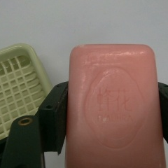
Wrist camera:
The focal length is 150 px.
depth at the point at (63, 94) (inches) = 3.2
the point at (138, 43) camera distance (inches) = 9.0
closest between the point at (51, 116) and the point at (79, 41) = point at (51, 116)
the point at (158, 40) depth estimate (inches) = 9.0
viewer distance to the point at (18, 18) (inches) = 10.2
